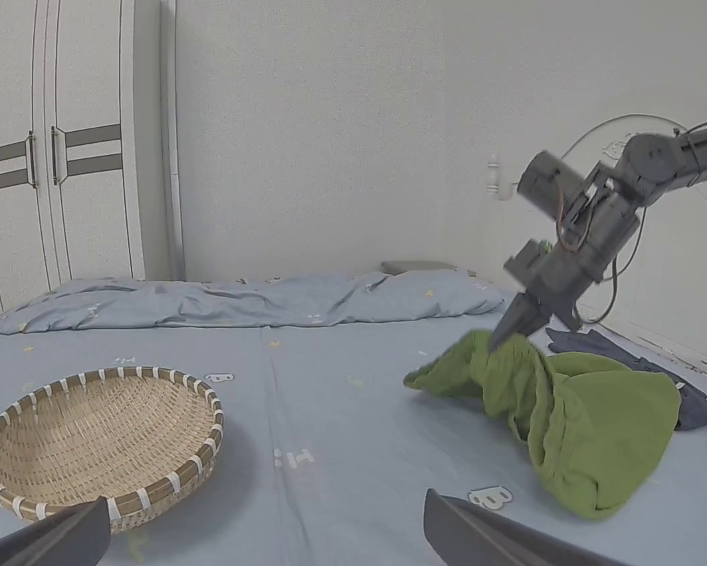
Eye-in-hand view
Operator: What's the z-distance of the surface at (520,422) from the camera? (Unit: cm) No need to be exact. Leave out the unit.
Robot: 42
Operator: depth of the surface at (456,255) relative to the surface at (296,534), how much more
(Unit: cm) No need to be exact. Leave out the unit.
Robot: 175
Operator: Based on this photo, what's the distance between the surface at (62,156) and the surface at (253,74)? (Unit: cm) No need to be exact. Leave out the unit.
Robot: 108
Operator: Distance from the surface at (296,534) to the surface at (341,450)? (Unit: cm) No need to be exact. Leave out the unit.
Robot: 14
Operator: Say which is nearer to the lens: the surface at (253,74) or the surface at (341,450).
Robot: surface at (341,450)
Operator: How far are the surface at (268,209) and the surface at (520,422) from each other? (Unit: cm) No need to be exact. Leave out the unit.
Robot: 167
